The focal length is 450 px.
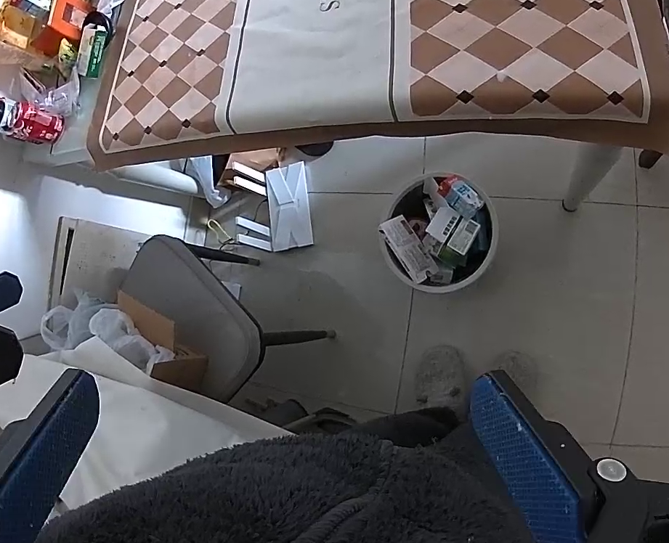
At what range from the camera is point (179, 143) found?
0.619 metres

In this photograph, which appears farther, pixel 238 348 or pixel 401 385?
pixel 401 385

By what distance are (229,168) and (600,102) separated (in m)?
1.017

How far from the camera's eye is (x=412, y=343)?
3.701 ft

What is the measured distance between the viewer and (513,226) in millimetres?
1050

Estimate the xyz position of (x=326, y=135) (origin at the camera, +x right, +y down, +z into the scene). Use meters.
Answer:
(-0.008, -0.169, 0.547)

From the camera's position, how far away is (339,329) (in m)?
1.213

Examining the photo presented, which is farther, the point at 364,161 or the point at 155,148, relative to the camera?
the point at 364,161

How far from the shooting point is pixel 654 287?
88.7cm

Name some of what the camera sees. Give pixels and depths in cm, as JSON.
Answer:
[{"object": "grey chair", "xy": [193, 312], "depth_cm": 89.8}, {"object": "cardboard box", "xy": [165, 338], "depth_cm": 78.7}]

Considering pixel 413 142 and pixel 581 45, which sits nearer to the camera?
pixel 581 45

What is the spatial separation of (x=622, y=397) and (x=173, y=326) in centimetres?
101.7

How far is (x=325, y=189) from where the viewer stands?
127.4 centimetres

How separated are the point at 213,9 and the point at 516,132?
487mm

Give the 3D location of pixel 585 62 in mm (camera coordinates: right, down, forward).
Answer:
(269, -210, 382)

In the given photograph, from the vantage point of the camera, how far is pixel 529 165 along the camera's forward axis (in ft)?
3.414

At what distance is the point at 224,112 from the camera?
1.853ft

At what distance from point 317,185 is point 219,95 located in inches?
28.33
